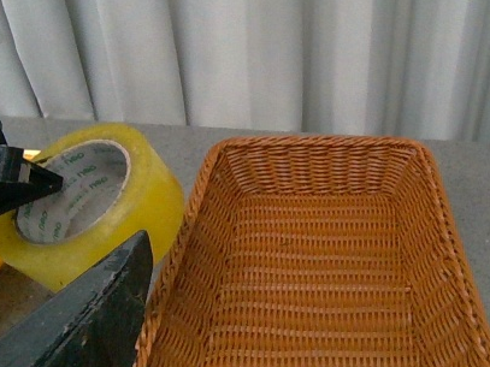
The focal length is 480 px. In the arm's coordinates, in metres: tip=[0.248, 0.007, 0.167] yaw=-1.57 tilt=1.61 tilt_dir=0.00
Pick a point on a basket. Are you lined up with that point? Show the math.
Basket: at (312, 274)
Where the gripper would land if it went straight down: below the image
Gap right in the image ≈ -0.005 m
Gap up in the image ≈ 0.259 m
Image right, in the arm's axes = (cos(yaw), sin(yaw)) = (cos(-1.57), sin(-1.57)) = (0.001, -1.000)
Image up, in the arm's axes = (-sin(yaw), cos(yaw)) = (1.000, 0.001)
Move = gap right * image right + gap up * image up = -0.005 * (0.001, -1.000) + 0.259 * (1.000, 0.001) = (0.259, 0.005) m
Target = tip + move = (0.248, 0.007) + (0.259, 0.005) = (0.507, 0.012) m
Length of the move = sqrt(0.259^2 + 0.005^2) = 0.259 m
Lined up (within 0.02 m)? 0.259 >= 0.02, so no
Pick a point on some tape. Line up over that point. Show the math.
Tape: at (149, 191)
Where the gripper would land if it went straight down: below the image
Gap right in the image ≈ -0.108 m
Gap up in the image ≈ 0.176 m
Image right, in the arm's axes = (cos(yaw), sin(yaw)) = (cos(-1.57), sin(-1.57)) = (0.001, -1.000)
Image up, in the arm's axes = (-sin(yaw), cos(yaw)) = (1.000, 0.001)
Move = gap right * image right + gap up * image up = -0.108 * (0.001, -1.000) + 0.176 * (1.000, 0.001) = (0.176, 0.108) m
Target = tip + move = (0.248, 0.007) + (0.176, 0.108) = (0.424, 0.115) m
Length of the move = sqrt(0.176^2 + 0.108^2) = 0.206 m
Lined up before moving (within 0.02 m)? 0.206 >= 0.02, so no
